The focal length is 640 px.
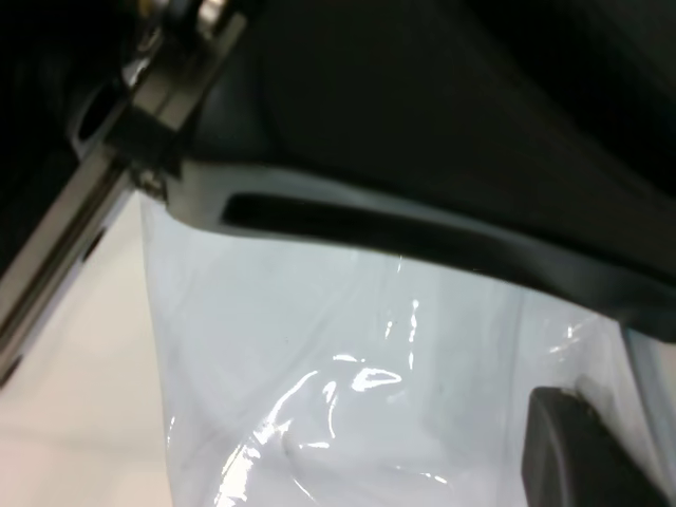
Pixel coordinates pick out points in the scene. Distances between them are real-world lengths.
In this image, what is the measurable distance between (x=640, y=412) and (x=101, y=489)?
23.2 centimetres

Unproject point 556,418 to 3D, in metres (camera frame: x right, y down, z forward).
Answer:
(0.038, 0.027, 0.109)

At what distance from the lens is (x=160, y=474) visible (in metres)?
0.257

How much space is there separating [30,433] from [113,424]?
0.195 feet

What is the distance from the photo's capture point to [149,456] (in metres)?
0.263

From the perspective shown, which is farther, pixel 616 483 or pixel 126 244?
pixel 126 244

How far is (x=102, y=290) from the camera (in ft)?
0.982

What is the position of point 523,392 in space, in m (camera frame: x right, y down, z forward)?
(0.050, 0.035, 0.169)

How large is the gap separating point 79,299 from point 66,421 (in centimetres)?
5.7

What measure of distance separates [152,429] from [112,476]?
0.030m

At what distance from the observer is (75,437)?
29.1cm

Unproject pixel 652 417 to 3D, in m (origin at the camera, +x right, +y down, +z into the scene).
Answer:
(0.055, 0.027, 0.111)

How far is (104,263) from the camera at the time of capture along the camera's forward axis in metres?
0.303

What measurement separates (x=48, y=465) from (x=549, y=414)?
0.259 m

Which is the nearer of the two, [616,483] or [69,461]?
[616,483]

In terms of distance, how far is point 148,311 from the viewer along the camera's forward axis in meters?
0.279

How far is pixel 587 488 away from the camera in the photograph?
0.295ft

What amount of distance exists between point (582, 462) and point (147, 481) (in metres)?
0.207

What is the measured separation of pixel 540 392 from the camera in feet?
0.395

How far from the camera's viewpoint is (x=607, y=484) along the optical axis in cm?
9.1
